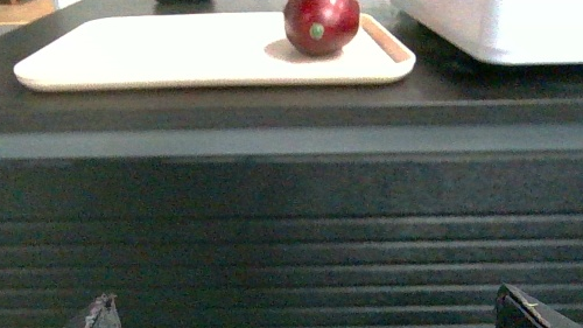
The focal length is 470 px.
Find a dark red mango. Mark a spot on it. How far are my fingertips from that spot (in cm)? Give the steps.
Where the fingertips would meet: at (302, 302), depth ≈ 10.0 cm
Dark red mango: at (321, 19), depth ≈ 36.6 cm
Forward = object depth - fingertip depth = 36.6 - 10.0 = 26.6 cm
Right of the fingertips ≈ 3.8 cm
Down from the fingertips ≈ -16.1 cm
Straight-line distance = sqrt(forward^2 + right^2 + down^2) = sqrt(26.6^2 + 3.8^2 + (-16.1)^2) = 31.3 cm
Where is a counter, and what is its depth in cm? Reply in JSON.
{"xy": [226, 114], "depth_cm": 31.5}
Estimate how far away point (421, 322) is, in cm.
39.1
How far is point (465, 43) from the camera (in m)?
0.344
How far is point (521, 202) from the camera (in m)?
0.337
